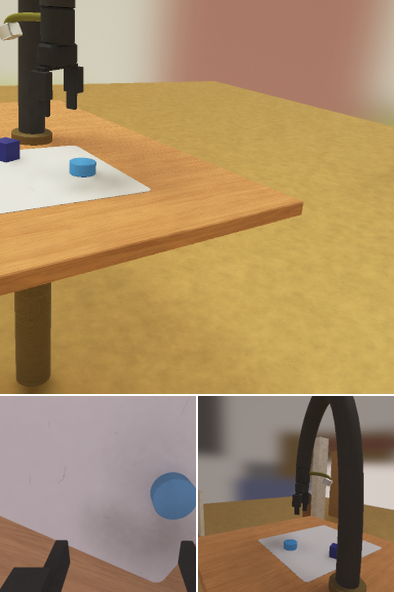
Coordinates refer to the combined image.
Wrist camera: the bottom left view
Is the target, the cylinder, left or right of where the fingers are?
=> Right.
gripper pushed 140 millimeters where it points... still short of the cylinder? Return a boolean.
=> False
